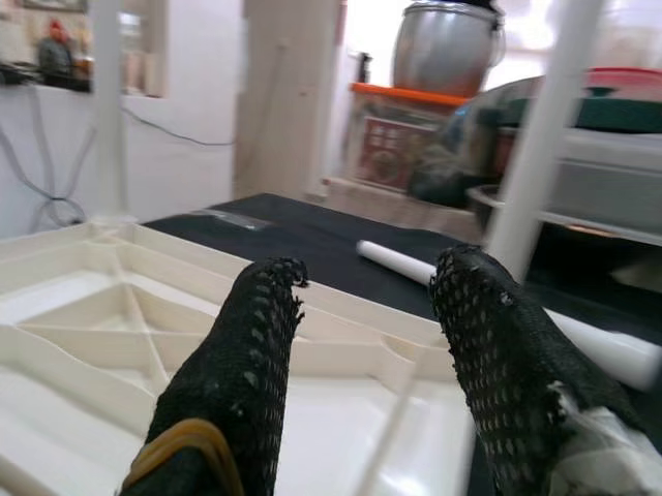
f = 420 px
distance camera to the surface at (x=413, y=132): 104.4 centimeters
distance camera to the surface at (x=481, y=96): 99.0 centimeters
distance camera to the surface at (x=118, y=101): 46.9 centimeters
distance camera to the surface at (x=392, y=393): 34.2 centimeters
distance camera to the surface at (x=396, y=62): 114.3 centimeters
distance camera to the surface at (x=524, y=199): 33.2 centimeters
